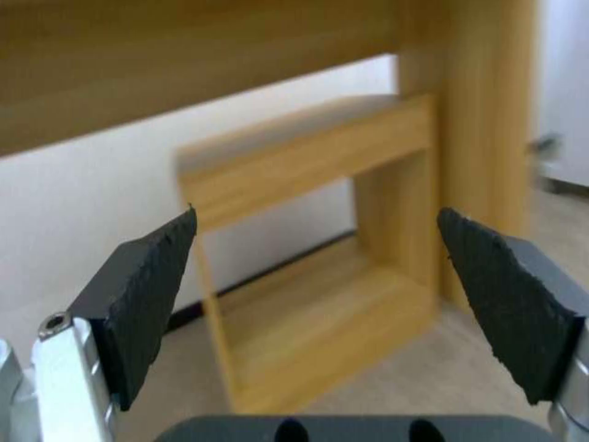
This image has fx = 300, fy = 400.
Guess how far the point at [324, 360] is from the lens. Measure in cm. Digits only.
73.0

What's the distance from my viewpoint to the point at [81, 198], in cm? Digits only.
88.0

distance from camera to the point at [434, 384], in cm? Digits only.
69.4

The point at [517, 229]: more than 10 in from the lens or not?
yes

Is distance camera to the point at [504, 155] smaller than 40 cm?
no

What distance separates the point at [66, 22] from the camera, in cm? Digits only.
53.6

